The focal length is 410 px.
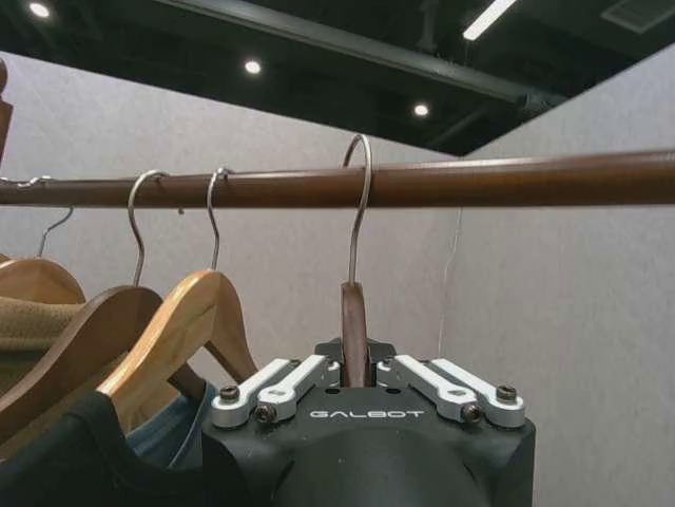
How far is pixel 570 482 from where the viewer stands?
4.023 ft

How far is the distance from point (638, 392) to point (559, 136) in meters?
0.853

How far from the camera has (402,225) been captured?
1900mm

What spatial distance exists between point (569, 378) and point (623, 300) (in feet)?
0.980

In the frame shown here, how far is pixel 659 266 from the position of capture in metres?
1.076

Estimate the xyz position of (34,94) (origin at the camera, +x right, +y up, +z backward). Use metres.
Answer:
(-1.188, 0.641, -1.619)

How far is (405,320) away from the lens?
191.5cm

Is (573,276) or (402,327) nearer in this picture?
(573,276)

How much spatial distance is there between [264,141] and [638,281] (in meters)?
1.509

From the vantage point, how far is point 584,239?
1.295m

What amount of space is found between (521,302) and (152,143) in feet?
5.302

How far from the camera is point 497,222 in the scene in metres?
1.693

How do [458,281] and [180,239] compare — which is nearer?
[180,239]

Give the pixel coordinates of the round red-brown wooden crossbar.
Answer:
(507, 179)

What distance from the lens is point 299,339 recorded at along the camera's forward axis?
73.76 inches

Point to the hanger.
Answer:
(354,316)

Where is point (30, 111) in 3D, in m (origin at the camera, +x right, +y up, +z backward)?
(-1.199, 0.571, -1.611)

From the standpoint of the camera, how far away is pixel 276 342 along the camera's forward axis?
184.4 cm
